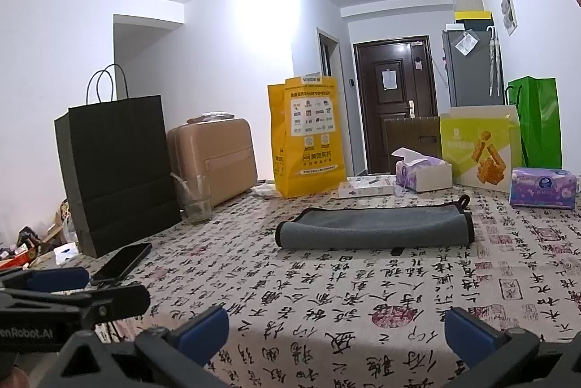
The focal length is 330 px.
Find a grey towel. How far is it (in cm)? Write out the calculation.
Pixel: (432, 226)
Opposite edges: (275, 230), (471, 220)
Size in pixels = √((471 − 275)² + (230 − 220)²) = 196 px
Physical size ≈ 29.2 cm
Distance = focal length × physical size ÷ size in pixels = 330 × 29.2 ÷ 196 = 49.2 cm
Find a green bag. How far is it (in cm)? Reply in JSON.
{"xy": [535, 98], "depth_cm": 64.3}
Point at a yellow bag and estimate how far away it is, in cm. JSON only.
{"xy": [308, 161], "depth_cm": 84.3}
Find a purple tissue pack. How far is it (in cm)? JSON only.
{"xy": [535, 187], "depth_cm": 55.2}
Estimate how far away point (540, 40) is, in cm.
142.6
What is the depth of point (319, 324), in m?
0.314
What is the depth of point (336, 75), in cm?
433.6
